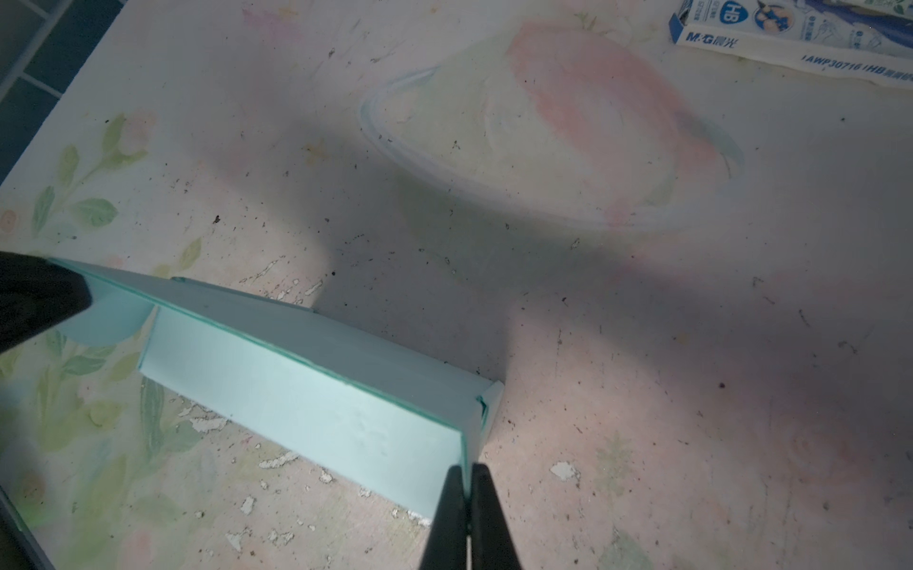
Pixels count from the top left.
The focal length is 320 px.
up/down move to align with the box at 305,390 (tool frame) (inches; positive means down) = -0.2
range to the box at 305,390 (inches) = 4.7
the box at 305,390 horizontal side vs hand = left
